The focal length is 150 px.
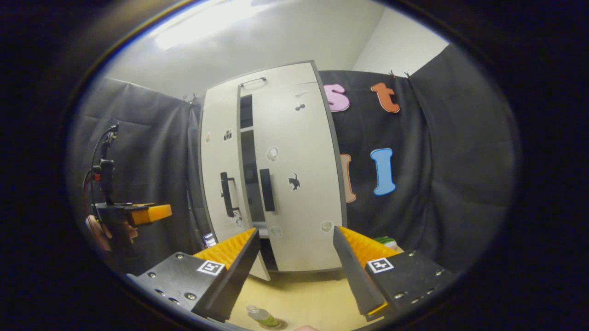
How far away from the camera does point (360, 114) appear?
2.614 ft

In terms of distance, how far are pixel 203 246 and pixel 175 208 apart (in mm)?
402

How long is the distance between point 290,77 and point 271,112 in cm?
21.9

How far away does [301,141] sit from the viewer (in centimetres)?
44.7

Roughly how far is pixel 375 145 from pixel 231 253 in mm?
923

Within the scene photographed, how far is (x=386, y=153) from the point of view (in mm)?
790

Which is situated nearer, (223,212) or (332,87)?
(223,212)

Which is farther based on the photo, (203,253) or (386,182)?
(386,182)

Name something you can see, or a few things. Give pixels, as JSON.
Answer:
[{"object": "coaster", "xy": [276, 325]}]

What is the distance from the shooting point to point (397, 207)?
2.639 feet

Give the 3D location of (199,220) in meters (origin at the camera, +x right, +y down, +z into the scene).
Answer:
(-0.700, 0.426, 0.853)

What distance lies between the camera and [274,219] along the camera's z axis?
444 millimetres

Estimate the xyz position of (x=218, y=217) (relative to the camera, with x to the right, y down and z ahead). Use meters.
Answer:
(-0.270, 0.194, 0.443)

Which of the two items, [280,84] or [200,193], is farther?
[200,193]

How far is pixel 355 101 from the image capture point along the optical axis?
796 millimetres

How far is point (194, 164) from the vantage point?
89.4cm

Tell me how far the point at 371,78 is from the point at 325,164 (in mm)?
925

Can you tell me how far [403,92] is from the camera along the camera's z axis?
2.393ft
